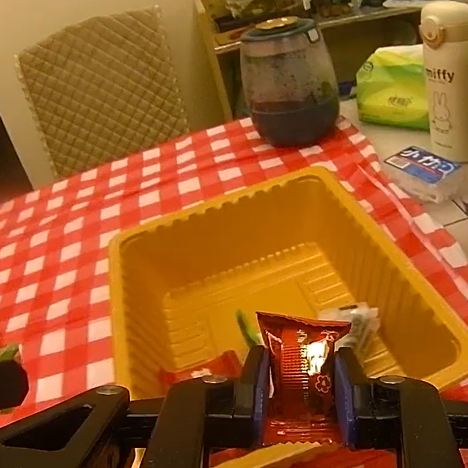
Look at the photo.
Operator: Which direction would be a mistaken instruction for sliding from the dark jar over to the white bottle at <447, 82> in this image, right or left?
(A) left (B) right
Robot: (A)
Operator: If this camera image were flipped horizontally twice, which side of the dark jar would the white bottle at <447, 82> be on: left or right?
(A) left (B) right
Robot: (B)
